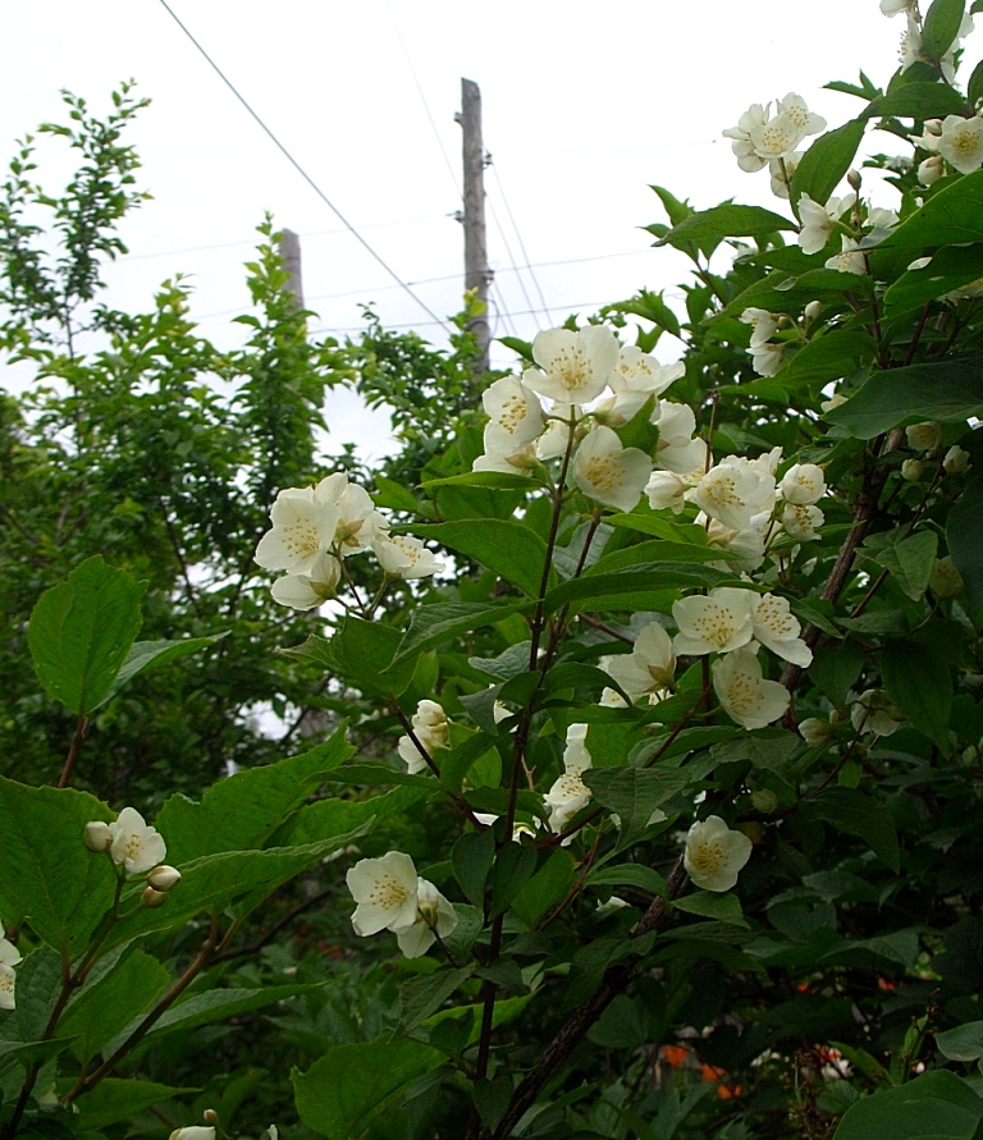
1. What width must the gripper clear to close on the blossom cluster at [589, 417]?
8.8 cm
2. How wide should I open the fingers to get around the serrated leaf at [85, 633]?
4.3 cm
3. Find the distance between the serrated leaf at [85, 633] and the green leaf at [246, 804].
10.0 cm
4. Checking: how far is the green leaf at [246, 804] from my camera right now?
67.3 cm
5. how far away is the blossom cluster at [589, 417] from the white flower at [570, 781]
18.2 cm
